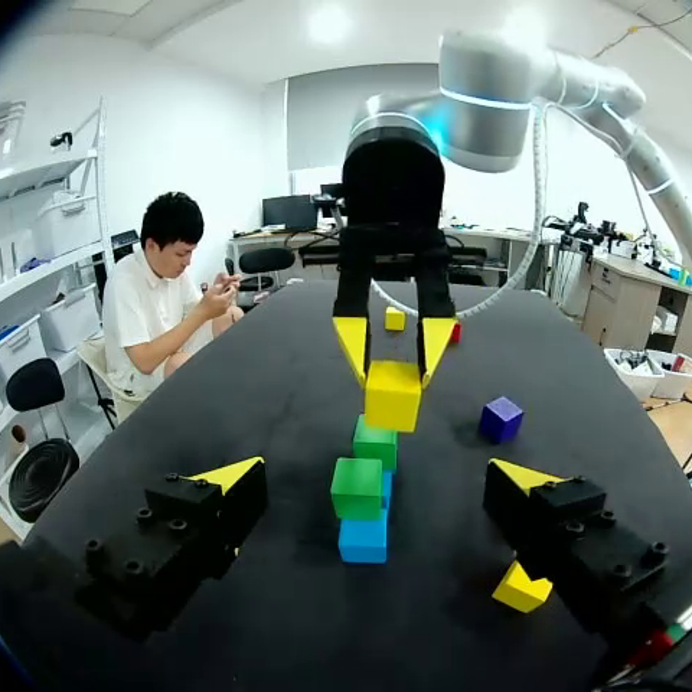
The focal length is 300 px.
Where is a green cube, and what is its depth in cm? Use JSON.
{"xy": [358, 476], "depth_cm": 18.1}
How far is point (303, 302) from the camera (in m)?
0.664
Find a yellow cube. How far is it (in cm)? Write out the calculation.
Pixel: (394, 382)
Edge pixels: (388, 428), (397, 362)
Size in pixels = sqrt((397 - 388)^2 + (428 - 362)^2) = 67 px
Real size ≈ 4.0 cm
Depth = focal length * real size / size in pixels = 300 * 4.0 / 67 = 17.9 cm
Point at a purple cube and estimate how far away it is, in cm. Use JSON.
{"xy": [502, 417], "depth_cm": 26.5}
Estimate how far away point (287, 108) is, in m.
2.545
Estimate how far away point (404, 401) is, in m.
0.167
